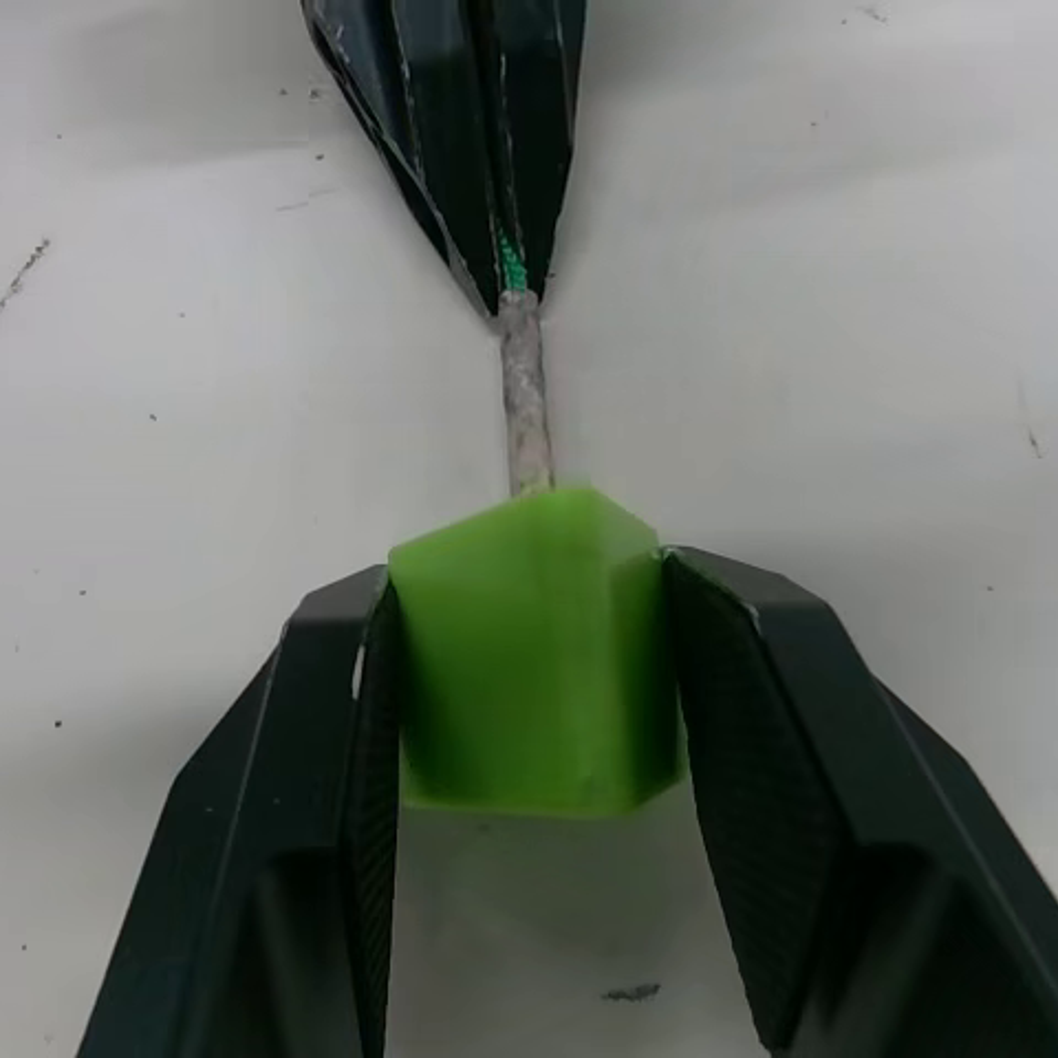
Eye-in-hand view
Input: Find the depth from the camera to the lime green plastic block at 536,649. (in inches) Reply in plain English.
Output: Seen from the camera, the lime green plastic block at 536,649 lies at a depth of 3.1 in.
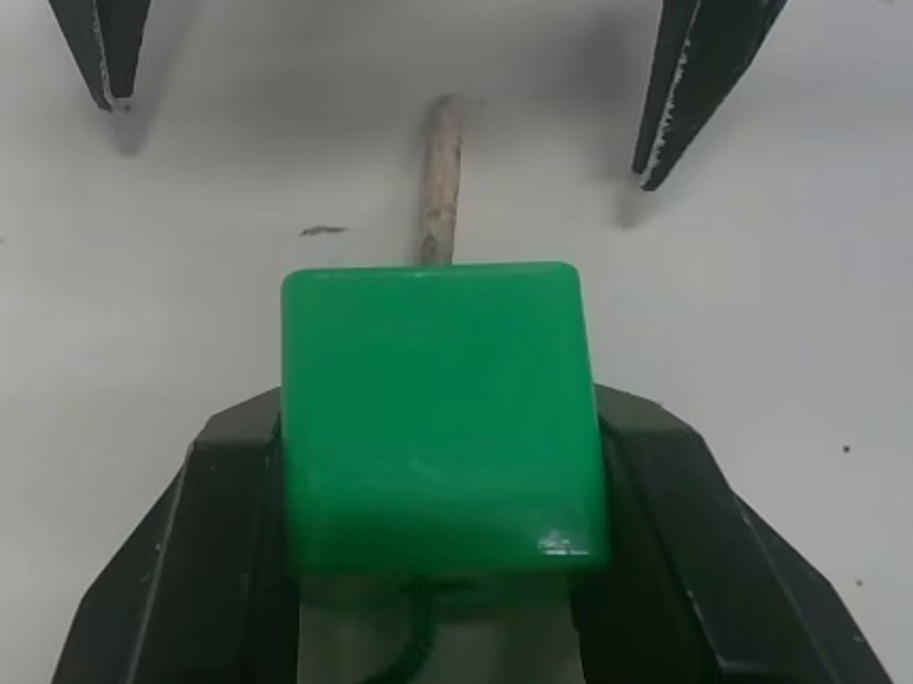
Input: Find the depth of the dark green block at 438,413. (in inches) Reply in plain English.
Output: Seen from the camera, the dark green block at 438,413 lies at a depth of 2.9 in.
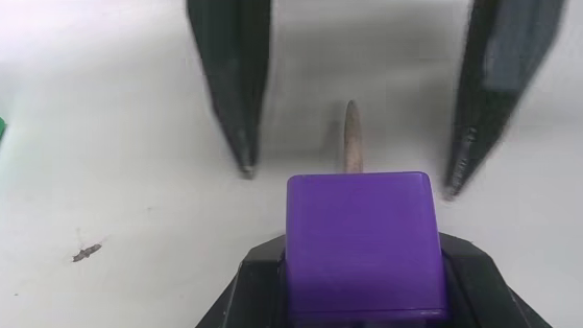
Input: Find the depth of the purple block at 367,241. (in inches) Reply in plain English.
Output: Seen from the camera, the purple block at 367,241 lies at a depth of 2.9 in.
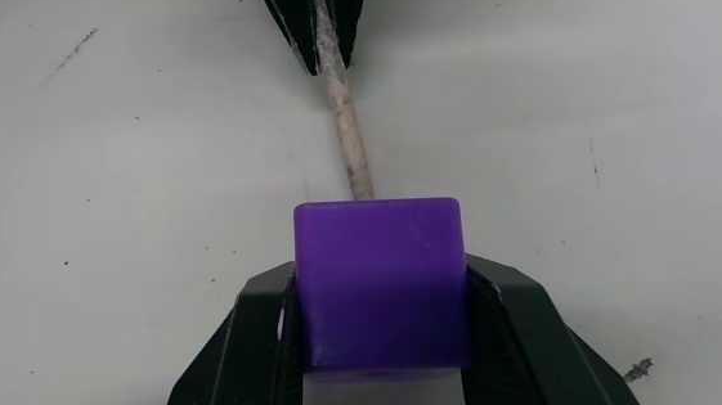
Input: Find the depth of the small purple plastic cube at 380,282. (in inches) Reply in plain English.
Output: Seen from the camera, the small purple plastic cube at 380,282 lies at a depth of 3.1 in.
